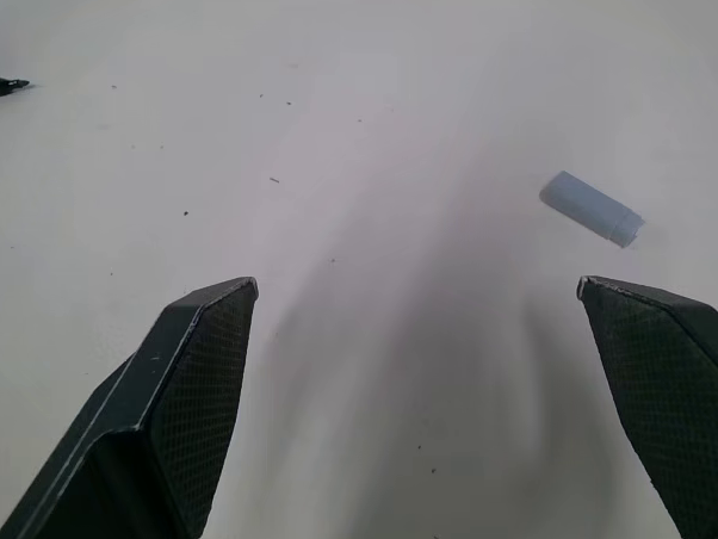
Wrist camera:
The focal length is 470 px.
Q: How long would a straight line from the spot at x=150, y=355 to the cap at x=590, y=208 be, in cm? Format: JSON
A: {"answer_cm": 13.9}
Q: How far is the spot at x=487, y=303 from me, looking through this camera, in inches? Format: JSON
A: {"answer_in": 5.6}
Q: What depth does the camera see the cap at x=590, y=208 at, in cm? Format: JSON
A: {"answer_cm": 15.2}
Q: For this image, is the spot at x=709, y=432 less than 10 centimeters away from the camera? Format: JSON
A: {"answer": true}
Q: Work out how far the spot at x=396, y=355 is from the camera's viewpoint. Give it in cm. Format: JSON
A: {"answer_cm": 13.6}
